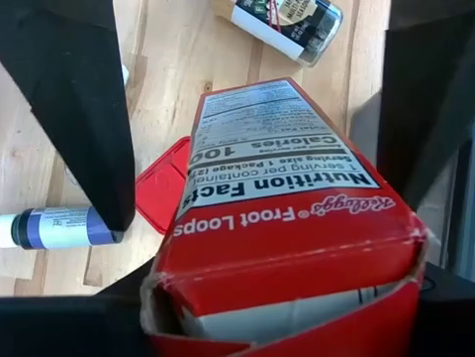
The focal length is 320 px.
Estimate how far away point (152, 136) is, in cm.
30.6
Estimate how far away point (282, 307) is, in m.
0.044
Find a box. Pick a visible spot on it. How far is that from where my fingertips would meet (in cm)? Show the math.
Where the fingertips would meet: pixel (280, 232), depth ≈ 10.9 cm
Box: pixel (279, 198), depth ≈ 5.4 cm
Ahead = object depth - fingertip depth = 5.4 - 10.9 = -5.5 cm
Right of the fingertips ≈ -0.5 cm
Down from the fingertips ≈ -1.5 cm
Straight-line distance = √(ahead² + right² + down²) = √((-5.5)² + (-0.5)² + (-1.5)²) = 5.7 cm
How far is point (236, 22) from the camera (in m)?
0.295
